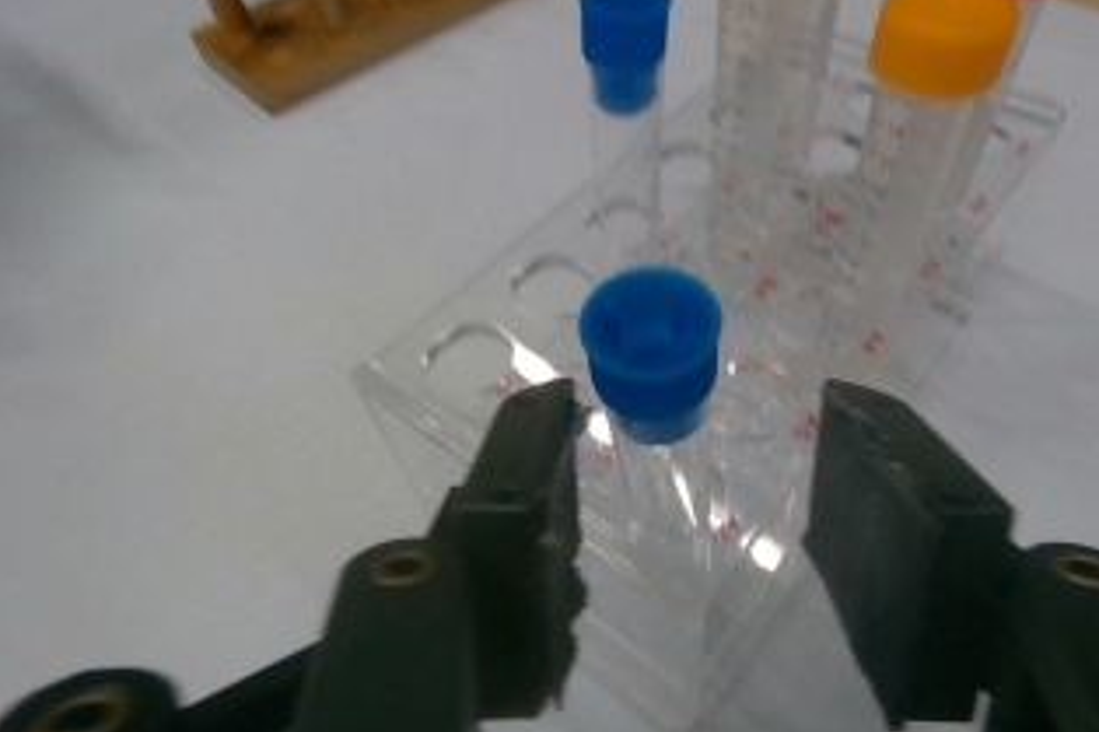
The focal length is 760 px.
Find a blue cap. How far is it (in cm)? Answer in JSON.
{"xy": [652, 313], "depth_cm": 8.2}
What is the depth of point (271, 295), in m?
0.261
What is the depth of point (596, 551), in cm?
11.5
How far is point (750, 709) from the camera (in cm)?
17.3
